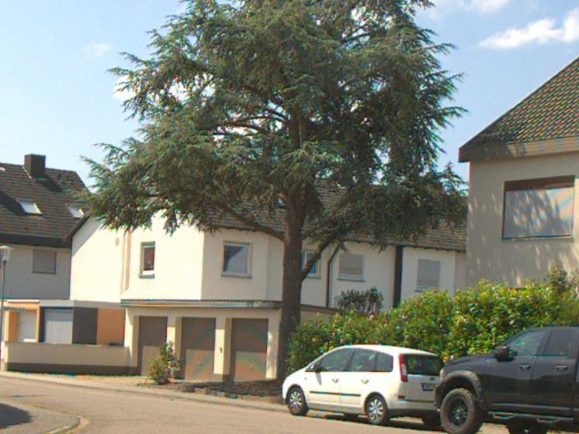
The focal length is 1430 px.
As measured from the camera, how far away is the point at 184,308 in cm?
5027

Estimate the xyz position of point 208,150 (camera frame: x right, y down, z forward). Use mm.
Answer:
(-2135, -1653, 37687)

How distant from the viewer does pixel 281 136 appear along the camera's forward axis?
123 feet

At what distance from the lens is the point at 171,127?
126ft

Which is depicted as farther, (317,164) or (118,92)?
(118,92)

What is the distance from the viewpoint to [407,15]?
137ft

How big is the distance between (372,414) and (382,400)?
0.44 metres

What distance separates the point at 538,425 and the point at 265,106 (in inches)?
875

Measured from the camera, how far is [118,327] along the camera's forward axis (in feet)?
189

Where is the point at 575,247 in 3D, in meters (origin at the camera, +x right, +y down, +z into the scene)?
(7.28, 0.79, 37.98)

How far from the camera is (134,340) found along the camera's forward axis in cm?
5292

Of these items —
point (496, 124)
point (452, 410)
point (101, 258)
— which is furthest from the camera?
point (101, 258)

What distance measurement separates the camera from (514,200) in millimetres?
39865

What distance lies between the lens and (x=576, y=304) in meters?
30.2

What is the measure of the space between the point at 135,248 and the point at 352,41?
78.5 feet

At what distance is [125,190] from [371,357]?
1211 cm

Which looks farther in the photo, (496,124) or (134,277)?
(134,277)

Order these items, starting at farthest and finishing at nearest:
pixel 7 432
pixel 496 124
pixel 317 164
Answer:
pixel 496 124, pixel 317 164, pixel 7 432

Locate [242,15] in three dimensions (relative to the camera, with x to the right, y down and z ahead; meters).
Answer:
(-1.35, -5.40, 40.75)

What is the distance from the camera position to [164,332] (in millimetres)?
51701

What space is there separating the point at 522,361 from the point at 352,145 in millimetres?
16531

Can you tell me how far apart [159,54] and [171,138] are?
3.31 m

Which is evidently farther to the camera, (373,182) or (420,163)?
(420,163)
